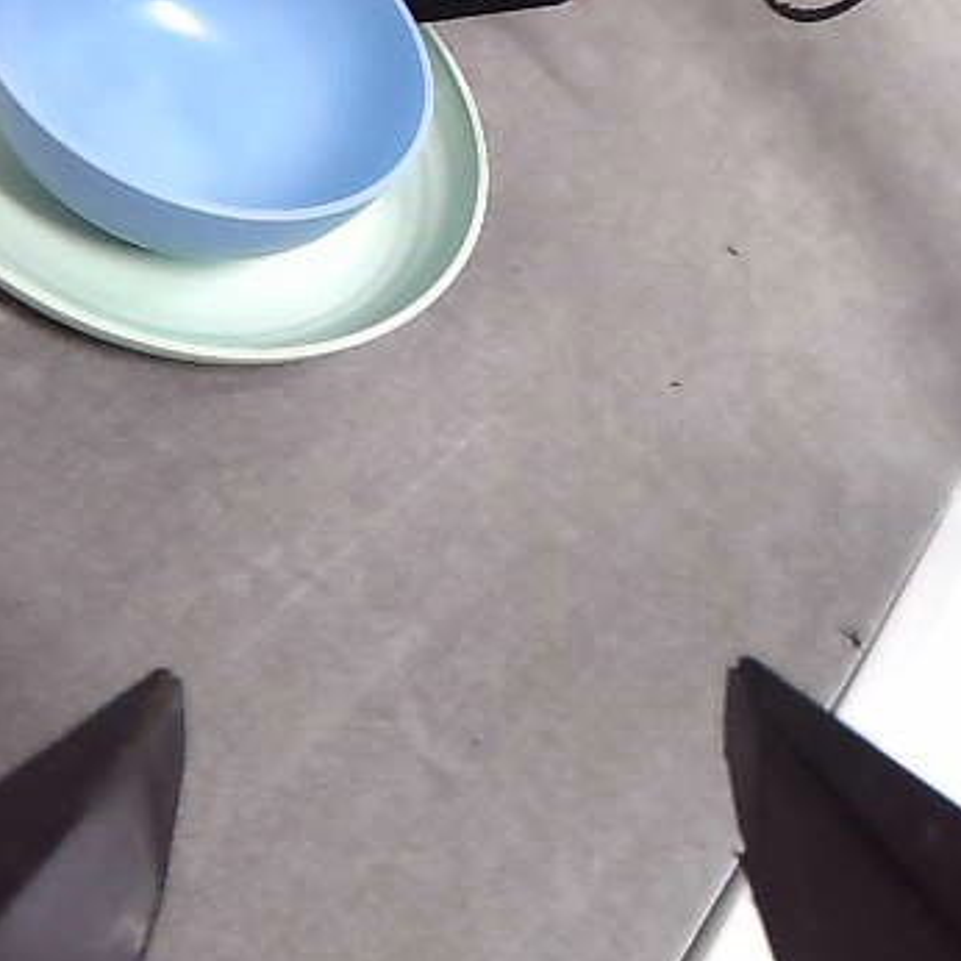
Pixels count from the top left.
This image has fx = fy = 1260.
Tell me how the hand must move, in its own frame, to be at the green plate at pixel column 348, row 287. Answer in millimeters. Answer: 37 mm left / 39 mm down / 292 mm forward.
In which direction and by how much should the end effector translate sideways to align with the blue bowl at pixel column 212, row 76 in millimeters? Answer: 86 mm left.
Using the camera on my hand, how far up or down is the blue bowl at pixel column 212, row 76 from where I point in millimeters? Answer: 23 mm up.
